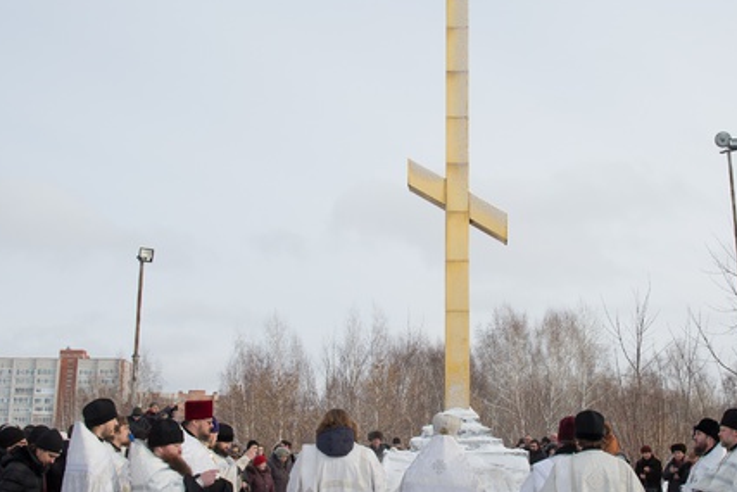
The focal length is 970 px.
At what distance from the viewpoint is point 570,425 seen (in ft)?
21.1

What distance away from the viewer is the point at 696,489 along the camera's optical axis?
7.50m

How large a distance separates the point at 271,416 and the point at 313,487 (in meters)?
30.9

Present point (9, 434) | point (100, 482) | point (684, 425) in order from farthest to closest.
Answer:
point (684, 425) > point (9, 434) > point (100, 482)

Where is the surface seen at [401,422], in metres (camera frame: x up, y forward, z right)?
(-7.50, 41.38, 1.41)

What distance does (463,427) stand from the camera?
13.5 m

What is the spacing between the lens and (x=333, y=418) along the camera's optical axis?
6782 millimetres

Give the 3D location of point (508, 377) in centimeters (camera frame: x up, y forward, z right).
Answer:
(-628, 4607, 669)

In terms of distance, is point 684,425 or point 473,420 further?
point 684,425

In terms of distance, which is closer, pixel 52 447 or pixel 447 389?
pixel 52 447

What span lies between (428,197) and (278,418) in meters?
22.6

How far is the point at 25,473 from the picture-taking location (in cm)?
652

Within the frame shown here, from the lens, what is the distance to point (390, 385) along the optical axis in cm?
3969

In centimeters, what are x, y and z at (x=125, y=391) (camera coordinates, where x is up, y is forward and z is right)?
(-995, 6828, -1656)

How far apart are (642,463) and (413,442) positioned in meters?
3.67

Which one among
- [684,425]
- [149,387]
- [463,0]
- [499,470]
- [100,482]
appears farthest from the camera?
[149,387]

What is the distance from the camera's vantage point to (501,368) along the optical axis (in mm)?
48397

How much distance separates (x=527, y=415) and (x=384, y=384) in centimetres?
658

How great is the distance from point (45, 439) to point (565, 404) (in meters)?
36.5

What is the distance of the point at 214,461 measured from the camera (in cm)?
741

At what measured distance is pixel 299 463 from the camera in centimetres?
670

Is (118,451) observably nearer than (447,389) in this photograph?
Yes

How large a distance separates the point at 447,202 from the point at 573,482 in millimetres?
8874
